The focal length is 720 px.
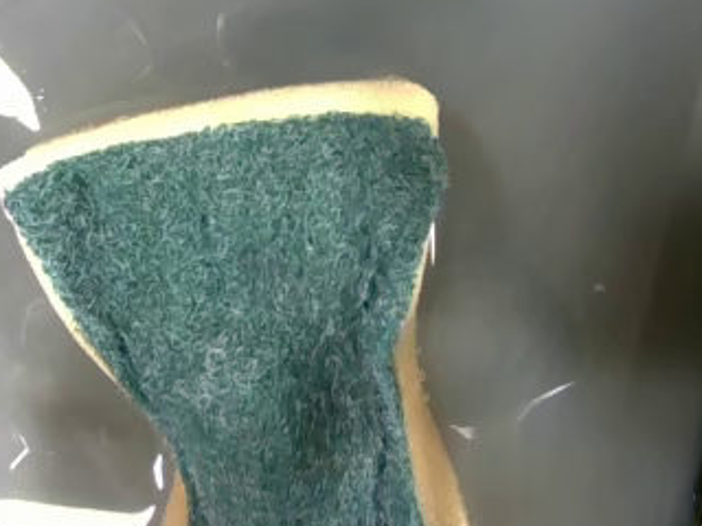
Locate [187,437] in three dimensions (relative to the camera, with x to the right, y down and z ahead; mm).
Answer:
(-21, 22, 91)

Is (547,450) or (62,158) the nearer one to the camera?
(62,158)

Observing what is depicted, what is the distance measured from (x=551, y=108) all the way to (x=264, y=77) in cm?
4.5

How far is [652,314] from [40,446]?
0.340ft

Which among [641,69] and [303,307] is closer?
[303,307]

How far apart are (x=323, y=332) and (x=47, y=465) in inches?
2.35

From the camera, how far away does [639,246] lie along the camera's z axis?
11.8 cm

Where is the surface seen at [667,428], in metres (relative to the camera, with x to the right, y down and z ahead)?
(0.056, 0.029, 0.127)

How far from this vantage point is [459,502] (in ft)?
0.39

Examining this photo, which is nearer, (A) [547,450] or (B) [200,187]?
(B) [200,187]

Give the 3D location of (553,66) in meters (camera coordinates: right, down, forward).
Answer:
(0.032, -0.031, 0.109)

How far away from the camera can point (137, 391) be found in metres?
0.09

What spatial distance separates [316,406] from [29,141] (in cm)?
5.8

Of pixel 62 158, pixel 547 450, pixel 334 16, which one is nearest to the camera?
pixel 62 158

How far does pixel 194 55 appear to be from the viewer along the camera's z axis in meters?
0.10

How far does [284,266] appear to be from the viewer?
8.6 cm

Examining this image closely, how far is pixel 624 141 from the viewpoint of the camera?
4.47 inches

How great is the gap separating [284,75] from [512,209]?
0.04m

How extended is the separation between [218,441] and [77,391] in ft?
0.12

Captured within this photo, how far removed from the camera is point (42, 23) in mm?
100

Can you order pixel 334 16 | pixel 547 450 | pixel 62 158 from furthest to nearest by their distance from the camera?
pixel 547 450
pixel 334 16
pixel 62 158

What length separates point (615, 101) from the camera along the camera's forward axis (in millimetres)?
112

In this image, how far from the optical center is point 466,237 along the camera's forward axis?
0.12m
